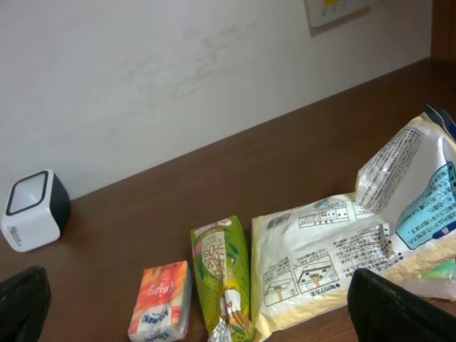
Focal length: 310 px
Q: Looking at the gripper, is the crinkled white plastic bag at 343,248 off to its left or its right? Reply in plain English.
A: To line up with the crinkled white plastic bag at 343,248, the gripper must shift right.
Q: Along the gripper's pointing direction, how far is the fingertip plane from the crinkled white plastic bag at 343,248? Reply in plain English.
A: Only counting the approach direction, the crinkled white plastic bag at 343,248 is forward of the fingertip plane by 0.108 m.
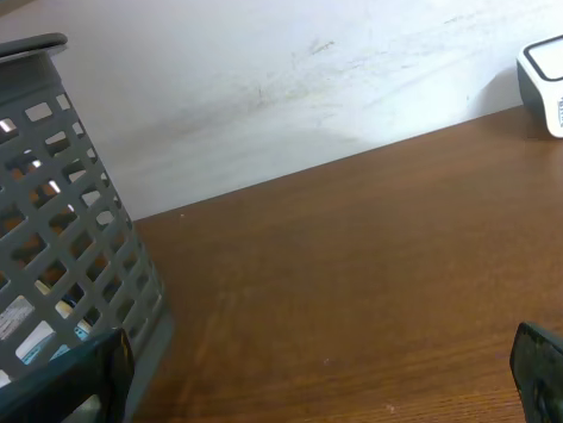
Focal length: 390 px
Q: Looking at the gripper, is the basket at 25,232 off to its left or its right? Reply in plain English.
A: To line up with the basket at 25,232, the gripper must shift left.
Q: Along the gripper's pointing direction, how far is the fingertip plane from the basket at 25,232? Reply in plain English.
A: Only counting the approach direction, the basket at 25,232 is forward of the fingertip plane by 0.149 m.
